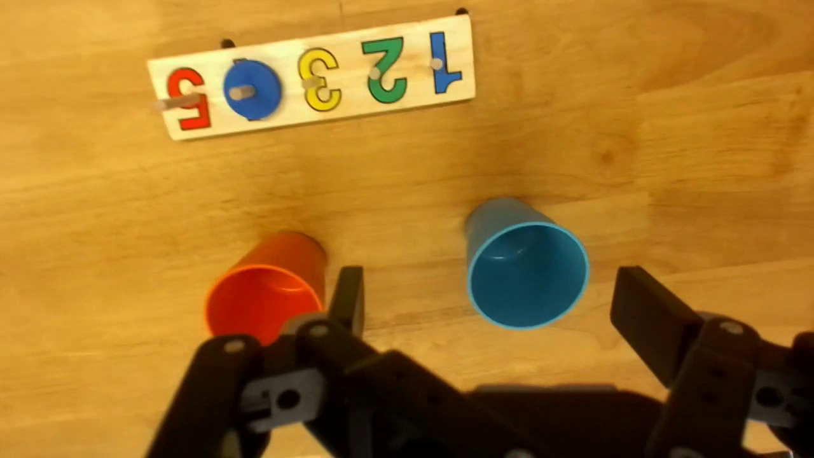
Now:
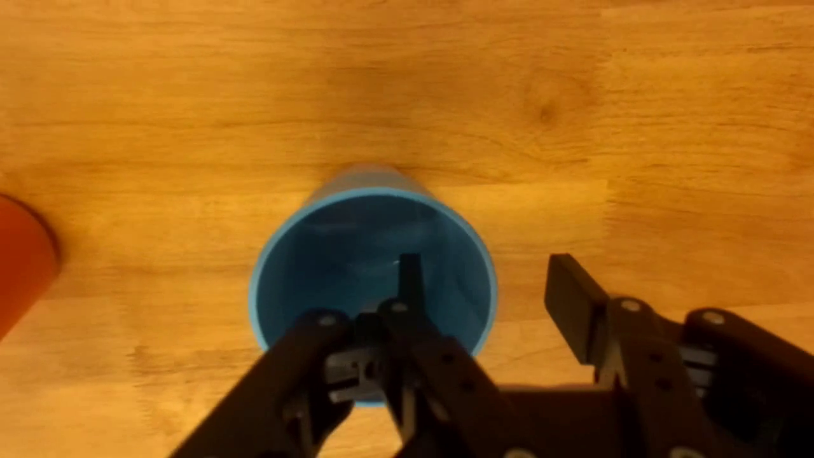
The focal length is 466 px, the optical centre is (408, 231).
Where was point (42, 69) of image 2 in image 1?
[323, 164]
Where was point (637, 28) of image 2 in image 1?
[660, 102]
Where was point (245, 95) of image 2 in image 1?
[429, 166]
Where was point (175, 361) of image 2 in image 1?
[385, 321]
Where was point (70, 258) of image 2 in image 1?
[331, 263]
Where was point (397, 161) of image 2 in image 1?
[516, 193]
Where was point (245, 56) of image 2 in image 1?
[429, 145]
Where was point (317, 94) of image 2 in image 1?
[469, 161]
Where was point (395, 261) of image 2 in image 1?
[518, 252]
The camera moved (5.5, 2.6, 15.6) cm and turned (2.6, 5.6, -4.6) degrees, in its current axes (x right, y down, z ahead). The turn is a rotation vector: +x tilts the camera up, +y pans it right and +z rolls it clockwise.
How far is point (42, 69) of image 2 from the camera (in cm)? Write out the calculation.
Same point in image 1: (323, 164)
Lens distortion: small
Corrected for the turn = (323, 164) rotated by (-2.6, -5.6, 4.6) degrees = (281, 176)
Parallax in x = 281 - 42 = 239 px
Pixels from centre = 281 - 408 = -127 px
Depth = (focal length * move right - pixels from centre * move ahead) / parallax = (466 * 5.5 - (-127) * 15.6) / 239 = (2563 - (-1981.2)) / 239 = 4544.2 / 239 = 19.0 cm
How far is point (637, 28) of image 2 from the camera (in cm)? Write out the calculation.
Same point in image 1: (660, 102)
Lens distortion: small
Corrected for the turn = (660, 102) rotated by (-2.6, -5.6, 4.6) degrees = (610, 148)
Parallax in y = 148 - 28 = 120 px
Pixels from centre = 148 - 231 = -83 px
Depth = (focal length * move down - pixels from centre * move ahead) / parallax = (466 * 2.6 - (-83) * 15.6) / 120 = (1211.6 - (-1294.8)) / 120 = 2506.4 / 120 = 20.9 cm
